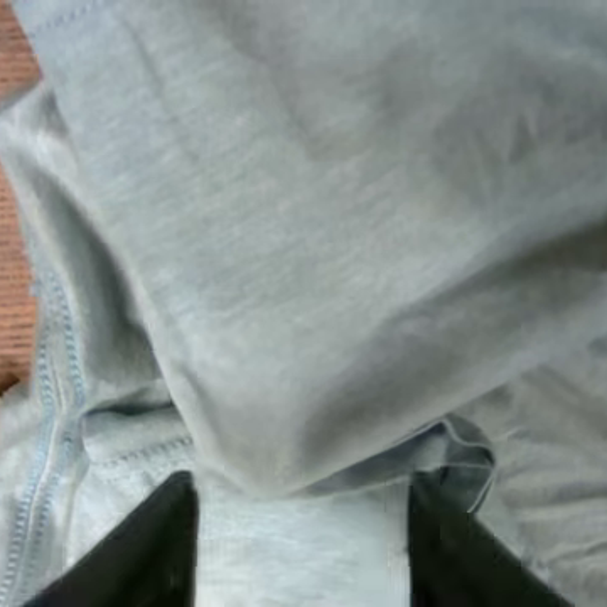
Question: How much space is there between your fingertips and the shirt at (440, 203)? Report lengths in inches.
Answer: 3.5

